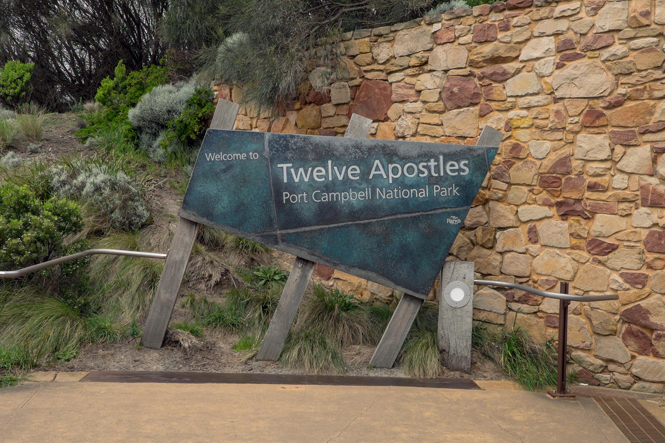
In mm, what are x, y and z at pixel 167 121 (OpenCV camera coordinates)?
(-2436, -1475, 7945)

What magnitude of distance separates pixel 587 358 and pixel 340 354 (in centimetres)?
207

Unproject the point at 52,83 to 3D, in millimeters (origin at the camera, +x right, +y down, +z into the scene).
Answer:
(-6083, -2986, 11656)

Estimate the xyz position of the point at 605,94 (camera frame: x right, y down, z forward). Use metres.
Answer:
(2.22, -1.03, 4.36)

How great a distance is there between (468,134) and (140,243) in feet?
12.3

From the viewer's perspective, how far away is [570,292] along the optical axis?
458 cm

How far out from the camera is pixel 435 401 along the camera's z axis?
12.4 feet

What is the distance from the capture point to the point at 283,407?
353 centimetres

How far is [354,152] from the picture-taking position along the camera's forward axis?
442cm

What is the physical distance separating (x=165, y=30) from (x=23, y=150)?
124 inches

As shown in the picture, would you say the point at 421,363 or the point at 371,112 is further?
the point at 371,112

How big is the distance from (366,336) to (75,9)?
33.0ft

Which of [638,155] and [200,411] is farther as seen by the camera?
[638,155]

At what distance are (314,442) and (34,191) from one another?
14.3 feet

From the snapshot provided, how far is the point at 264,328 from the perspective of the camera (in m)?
5.18

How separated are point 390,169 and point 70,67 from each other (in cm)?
1012

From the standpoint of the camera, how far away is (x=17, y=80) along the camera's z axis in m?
9.53

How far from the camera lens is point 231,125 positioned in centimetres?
443

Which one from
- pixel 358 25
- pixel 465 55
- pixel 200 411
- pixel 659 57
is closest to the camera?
pixel 200 411

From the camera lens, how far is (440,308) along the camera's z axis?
452 cm

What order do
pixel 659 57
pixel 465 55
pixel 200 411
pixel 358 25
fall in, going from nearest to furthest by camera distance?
1. pixel 200 411
2. pixel 659 57
3. pixel 465 55
4. pixel 358 25

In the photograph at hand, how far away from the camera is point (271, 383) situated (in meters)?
4.05

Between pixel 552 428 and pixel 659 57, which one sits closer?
pixel 552 428
